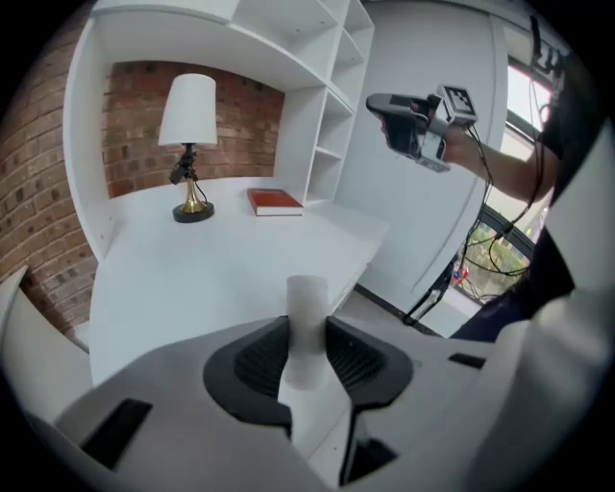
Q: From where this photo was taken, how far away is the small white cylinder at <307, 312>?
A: Roughly 4.1 in.
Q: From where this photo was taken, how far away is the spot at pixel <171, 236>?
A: Roughly 11.1 in.
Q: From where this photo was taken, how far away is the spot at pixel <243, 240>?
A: Roughly 13.1 in.
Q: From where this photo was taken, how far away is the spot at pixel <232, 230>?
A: Roughly 14.2 in.
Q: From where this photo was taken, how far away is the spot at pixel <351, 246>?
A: Roughly 16.4 in.
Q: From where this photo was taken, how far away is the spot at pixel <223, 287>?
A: Roughly 8.5 in.
